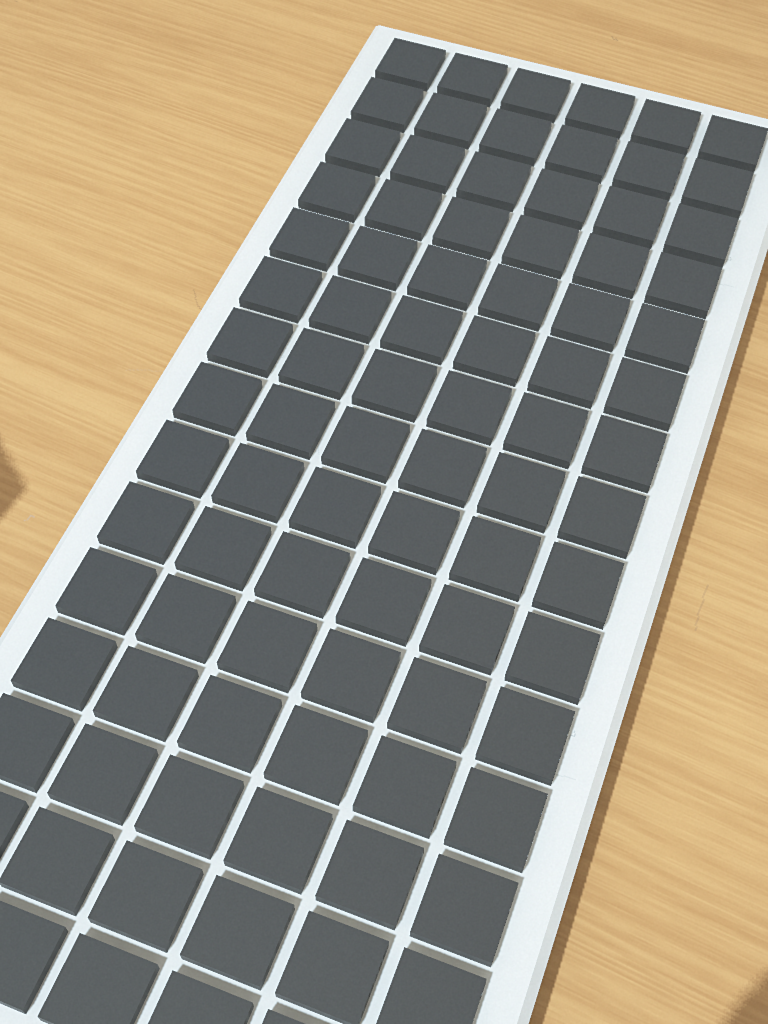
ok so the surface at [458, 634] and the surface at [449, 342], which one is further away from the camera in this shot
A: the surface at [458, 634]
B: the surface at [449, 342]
B
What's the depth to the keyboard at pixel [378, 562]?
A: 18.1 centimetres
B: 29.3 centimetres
B
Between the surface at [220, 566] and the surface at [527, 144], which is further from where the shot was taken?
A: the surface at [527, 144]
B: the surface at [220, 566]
A
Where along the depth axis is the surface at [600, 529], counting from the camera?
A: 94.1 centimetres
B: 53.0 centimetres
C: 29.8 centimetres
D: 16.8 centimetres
C
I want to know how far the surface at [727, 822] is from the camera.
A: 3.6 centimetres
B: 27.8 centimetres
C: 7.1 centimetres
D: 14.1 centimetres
B
